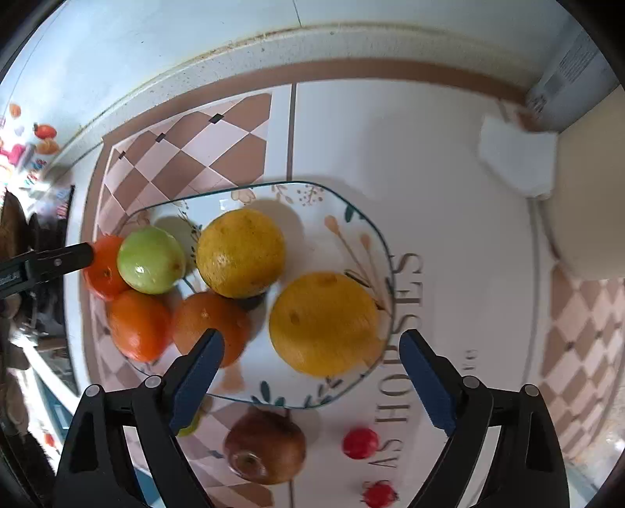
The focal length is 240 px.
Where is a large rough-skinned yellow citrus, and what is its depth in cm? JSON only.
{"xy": [324, 323], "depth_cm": 11.2}
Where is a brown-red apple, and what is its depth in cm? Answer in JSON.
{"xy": [265, 449], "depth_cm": 12.8}
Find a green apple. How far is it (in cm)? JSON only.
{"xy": [151, 260], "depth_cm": 14.5}
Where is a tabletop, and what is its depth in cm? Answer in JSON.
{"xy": [410, 148], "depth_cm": 17.1}
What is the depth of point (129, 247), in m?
0.144
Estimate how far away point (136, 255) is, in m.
0.143
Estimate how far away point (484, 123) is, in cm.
14.8
